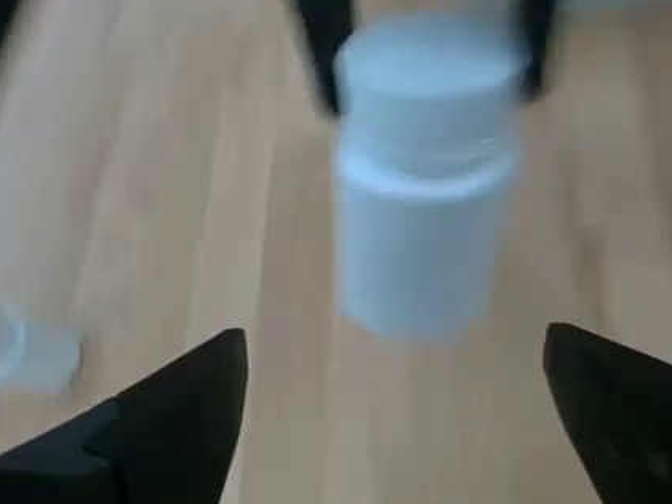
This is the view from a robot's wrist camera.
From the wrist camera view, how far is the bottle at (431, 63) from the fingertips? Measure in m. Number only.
0.06
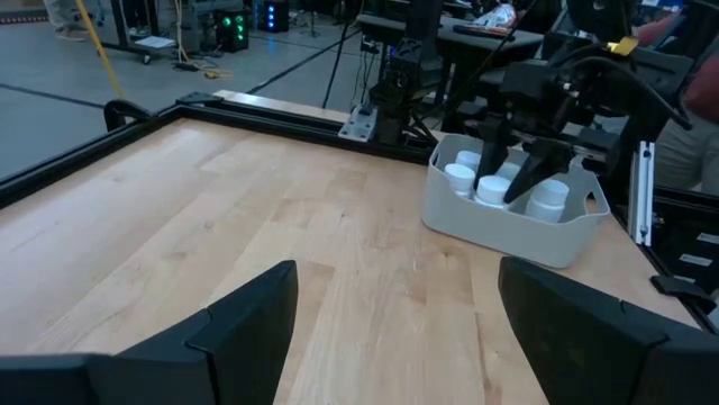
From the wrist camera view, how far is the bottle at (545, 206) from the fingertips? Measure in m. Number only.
0.37
